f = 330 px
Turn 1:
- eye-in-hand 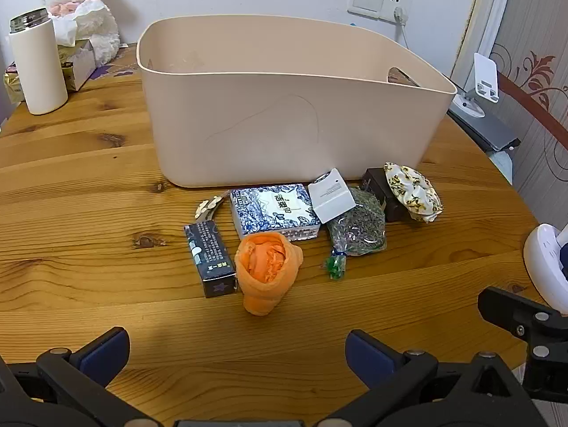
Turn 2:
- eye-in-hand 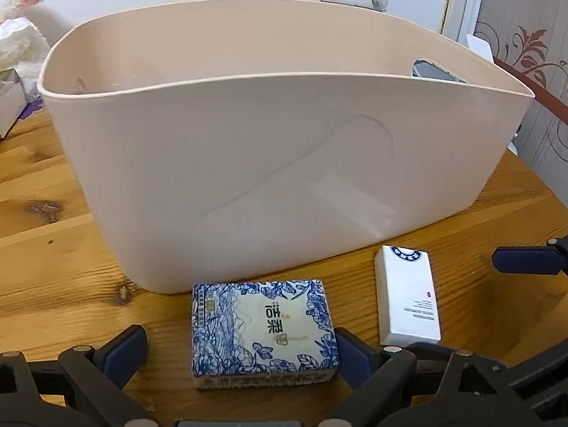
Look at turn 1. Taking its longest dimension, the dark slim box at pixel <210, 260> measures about 0.05 m.
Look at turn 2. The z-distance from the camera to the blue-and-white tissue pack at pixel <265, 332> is 0.13 m.
